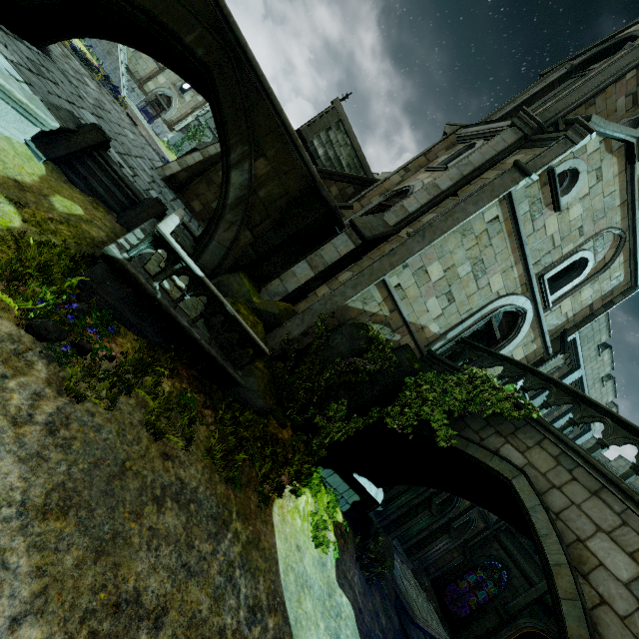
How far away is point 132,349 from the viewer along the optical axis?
20.8 feet

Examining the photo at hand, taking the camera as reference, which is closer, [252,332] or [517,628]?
[252,332]

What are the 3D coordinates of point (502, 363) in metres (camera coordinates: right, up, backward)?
(5.50, -1.33, -9.59)

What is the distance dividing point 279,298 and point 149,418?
607 centimetres

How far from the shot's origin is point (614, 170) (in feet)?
34.6

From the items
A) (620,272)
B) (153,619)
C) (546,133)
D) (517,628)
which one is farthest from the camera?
(517,628)

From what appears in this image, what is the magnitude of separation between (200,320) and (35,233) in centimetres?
343

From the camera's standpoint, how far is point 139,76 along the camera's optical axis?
3244 centimetres

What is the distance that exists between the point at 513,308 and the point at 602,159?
5.32 metres

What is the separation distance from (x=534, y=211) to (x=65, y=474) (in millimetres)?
13148

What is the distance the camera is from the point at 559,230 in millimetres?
10922

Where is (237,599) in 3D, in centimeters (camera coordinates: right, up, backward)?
(-132, -449, -512)

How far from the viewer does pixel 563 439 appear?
277 inches

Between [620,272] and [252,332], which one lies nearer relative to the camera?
[252,332]

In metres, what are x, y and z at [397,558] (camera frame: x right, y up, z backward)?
(4.22, -12.86, -17.19)

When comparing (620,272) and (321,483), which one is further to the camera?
(620,272)

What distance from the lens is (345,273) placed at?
11531 mm

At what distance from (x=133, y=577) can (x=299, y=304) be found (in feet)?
28.5

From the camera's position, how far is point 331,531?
10188 millimetres

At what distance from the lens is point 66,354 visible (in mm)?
4910

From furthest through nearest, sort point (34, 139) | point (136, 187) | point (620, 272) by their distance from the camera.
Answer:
point (620, 272) → point (136, 187) → point (34, 139)

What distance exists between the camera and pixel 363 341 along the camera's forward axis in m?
9.43

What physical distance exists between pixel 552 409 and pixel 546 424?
15.2 m
